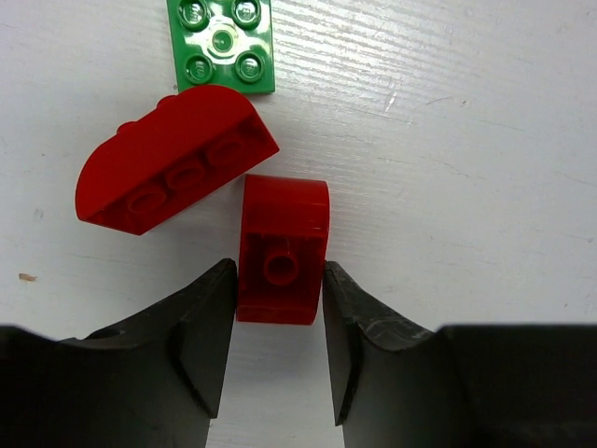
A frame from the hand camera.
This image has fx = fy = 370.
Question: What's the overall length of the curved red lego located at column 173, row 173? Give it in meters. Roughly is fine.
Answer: Best guess, 0.06 meters.

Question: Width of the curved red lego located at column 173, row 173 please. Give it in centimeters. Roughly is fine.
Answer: roughly 3 centimeters

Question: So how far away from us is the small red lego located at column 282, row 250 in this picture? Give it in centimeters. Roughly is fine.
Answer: 13 centimeters or so.

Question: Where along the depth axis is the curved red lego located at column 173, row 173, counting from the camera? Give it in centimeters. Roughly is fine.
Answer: Somewhere near 12 centimeters.

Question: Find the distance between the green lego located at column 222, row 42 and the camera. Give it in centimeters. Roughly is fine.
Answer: 11 centimeters from the camera.

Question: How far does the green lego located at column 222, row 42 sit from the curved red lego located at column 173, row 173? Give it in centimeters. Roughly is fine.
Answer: About 4 centimeters.

